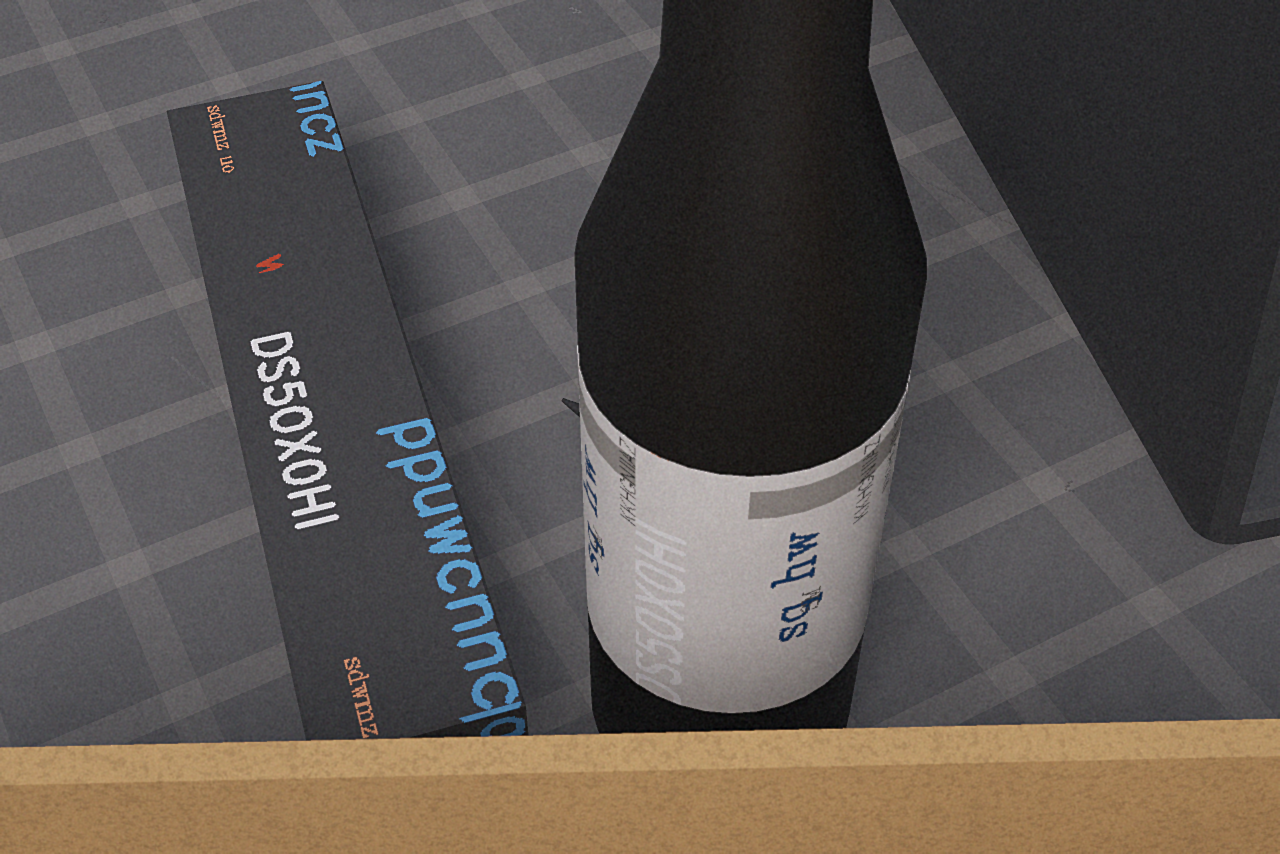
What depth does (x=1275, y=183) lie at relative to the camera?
0.332 metres

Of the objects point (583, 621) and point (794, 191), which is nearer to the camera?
point (794, 191)

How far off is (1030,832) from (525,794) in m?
0.079

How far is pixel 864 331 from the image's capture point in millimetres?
271

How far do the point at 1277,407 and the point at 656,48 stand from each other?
23.1 centimetres

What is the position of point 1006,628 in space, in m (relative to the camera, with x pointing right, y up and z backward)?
(0.087, -0.048, -0.405)

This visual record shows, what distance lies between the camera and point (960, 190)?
0.509 metres

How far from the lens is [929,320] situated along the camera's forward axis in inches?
18.61

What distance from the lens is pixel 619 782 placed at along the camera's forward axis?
24.7 cm

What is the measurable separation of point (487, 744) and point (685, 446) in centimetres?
6.4

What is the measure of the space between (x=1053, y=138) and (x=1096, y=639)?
134 mm

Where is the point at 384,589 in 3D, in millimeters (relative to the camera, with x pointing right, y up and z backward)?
(-55, -35, -366)

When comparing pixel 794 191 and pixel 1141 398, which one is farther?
pixel 1141 398

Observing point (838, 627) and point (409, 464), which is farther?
point (409, 464)

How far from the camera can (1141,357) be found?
426 millimetres

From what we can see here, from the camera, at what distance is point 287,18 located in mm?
565

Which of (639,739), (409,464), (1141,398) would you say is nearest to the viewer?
(639,739)

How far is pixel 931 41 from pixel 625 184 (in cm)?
29.4

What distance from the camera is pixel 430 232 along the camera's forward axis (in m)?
0.496

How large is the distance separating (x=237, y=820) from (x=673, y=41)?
0.132m

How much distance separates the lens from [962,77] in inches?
20.17

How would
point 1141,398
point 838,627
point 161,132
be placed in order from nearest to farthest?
point 838,627, point 1141,398, point 161,132

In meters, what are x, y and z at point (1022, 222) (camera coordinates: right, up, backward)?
(0.111, 0.059, -0.492)
